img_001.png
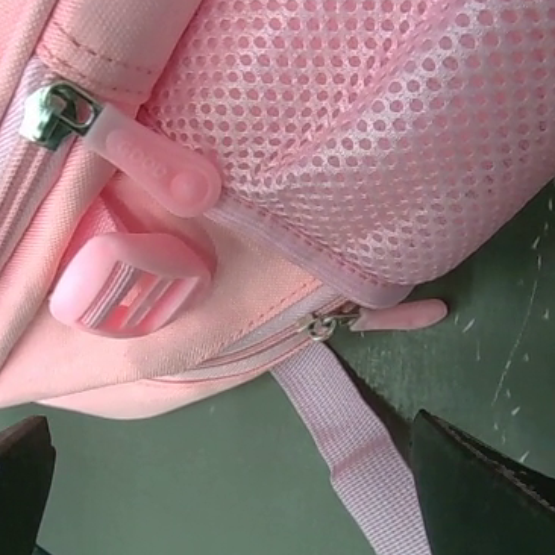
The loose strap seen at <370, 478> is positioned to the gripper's right.
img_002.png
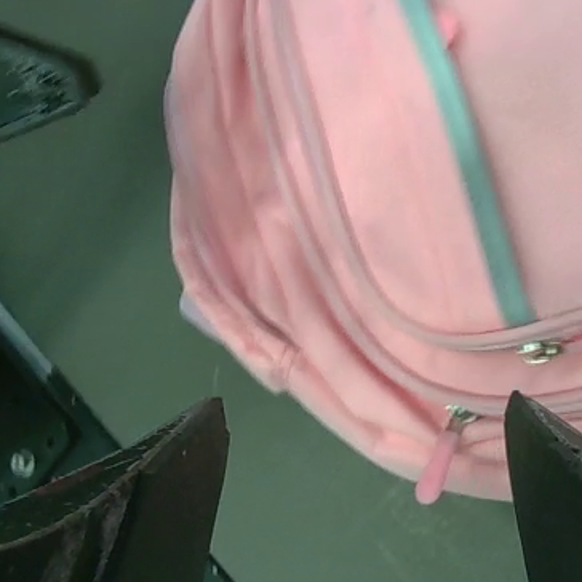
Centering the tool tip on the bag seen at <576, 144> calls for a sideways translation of 70 millimetres to the right.
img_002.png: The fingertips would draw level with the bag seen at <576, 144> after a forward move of 105 millimetres.
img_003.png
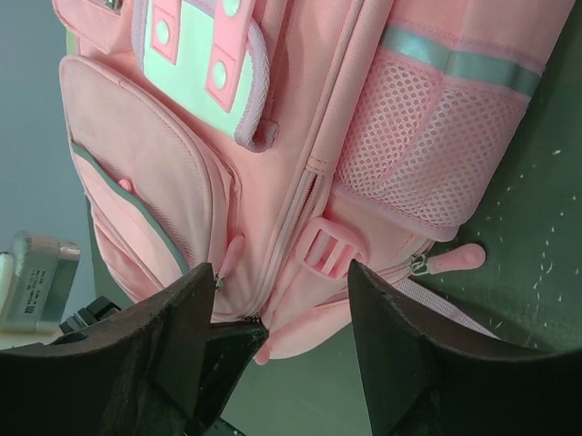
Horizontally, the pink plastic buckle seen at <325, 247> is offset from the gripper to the right.
